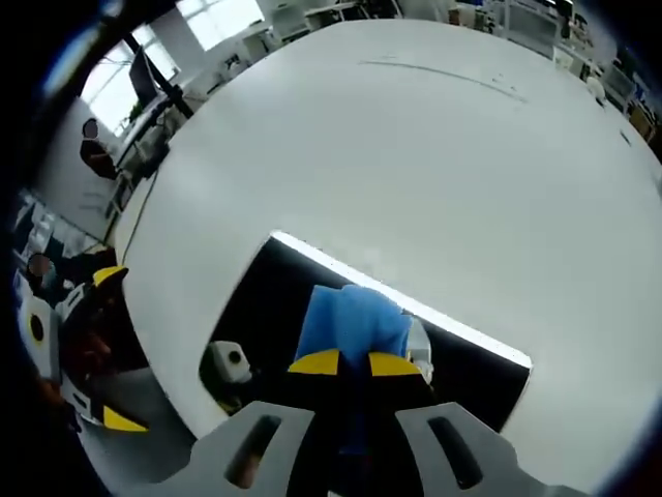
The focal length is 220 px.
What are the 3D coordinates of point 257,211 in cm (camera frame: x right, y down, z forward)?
(-8.5, -4.0, 19.9)

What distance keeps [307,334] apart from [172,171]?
424 millimetres

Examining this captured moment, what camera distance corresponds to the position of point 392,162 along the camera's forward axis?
183mm

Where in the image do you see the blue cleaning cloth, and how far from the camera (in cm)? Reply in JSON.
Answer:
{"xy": [352, 321], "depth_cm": 11.0}

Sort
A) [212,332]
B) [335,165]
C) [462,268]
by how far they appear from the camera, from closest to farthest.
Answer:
[462,268] → [212,332] → [335,165]

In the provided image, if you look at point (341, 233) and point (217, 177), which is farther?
point (217, 177)

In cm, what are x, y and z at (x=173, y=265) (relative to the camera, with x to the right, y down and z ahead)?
(-21.1, 1.5, 20.9)

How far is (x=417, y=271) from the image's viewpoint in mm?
144

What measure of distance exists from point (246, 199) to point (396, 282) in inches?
6.74

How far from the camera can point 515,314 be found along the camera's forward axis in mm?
115

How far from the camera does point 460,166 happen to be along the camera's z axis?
0.166 meters

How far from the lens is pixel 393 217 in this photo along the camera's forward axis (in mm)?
163

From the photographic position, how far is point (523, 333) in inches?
4.24

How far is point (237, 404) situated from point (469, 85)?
0.470 metres

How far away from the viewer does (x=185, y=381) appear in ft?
0.500

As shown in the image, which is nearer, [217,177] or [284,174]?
[284,174]

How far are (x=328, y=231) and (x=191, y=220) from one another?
0.191 m

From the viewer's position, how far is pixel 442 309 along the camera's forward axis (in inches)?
5.17
